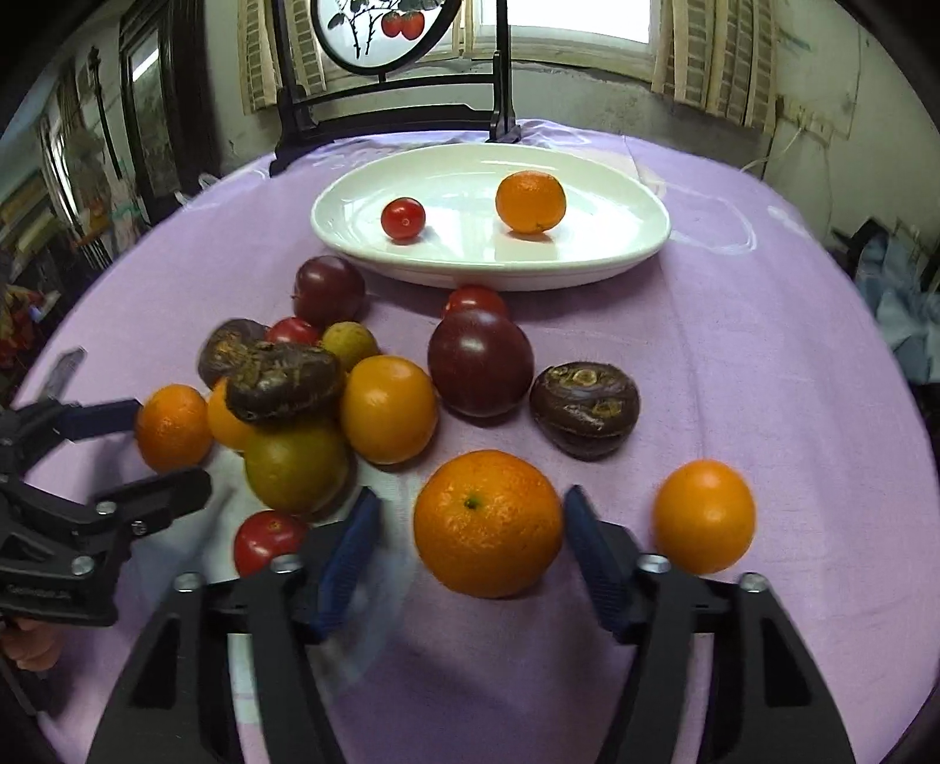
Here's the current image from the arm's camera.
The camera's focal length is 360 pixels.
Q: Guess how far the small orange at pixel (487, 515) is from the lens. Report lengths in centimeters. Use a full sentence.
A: From the viewpoint of this photo, the small orange at pixel (487, 515) is 9.0 cm away.
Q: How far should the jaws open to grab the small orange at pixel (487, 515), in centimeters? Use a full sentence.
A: The estimated width of the small orange at pixel (487, 515) is 4.2 cm.
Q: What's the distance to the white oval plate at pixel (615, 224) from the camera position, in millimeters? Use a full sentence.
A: From the lens, the white oval plate at pixel (615, 224) is about 236 mm away.
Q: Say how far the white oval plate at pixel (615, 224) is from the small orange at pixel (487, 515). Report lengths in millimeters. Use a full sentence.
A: The estimated distance from the small orange at pixel (487, 515) to the white oval plate at pixel (615, 224) is 243 mm.
